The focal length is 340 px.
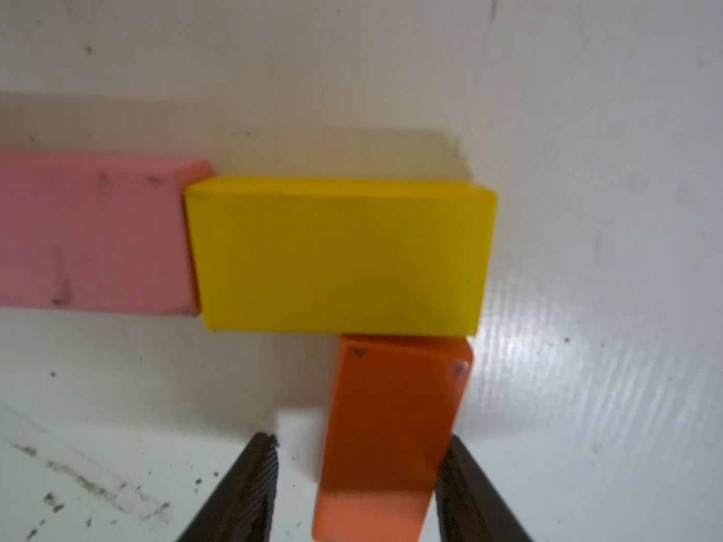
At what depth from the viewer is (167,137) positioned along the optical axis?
0.07 meters

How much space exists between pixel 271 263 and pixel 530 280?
0.06 m

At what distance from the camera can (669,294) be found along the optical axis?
8.4 cm

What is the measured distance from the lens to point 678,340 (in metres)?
0.09

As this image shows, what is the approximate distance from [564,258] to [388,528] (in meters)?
0.08

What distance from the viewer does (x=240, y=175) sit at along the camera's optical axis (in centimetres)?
7.4

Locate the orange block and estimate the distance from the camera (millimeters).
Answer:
[388,431], 81 millimeters

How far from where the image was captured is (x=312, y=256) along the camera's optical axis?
66mm

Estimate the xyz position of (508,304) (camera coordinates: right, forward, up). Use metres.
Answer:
(0.036, 0.086, -0.007)

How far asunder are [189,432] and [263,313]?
0.182ft

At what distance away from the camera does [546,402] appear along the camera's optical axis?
9.7 cm

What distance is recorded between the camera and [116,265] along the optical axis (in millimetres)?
66

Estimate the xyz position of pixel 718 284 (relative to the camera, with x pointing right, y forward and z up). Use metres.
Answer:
(0.084, 0.083, -0.003)

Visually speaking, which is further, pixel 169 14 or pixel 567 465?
pixel 567 465

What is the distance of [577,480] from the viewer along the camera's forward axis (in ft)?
0.35

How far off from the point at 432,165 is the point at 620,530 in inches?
5.06

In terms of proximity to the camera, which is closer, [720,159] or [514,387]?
[720,159]
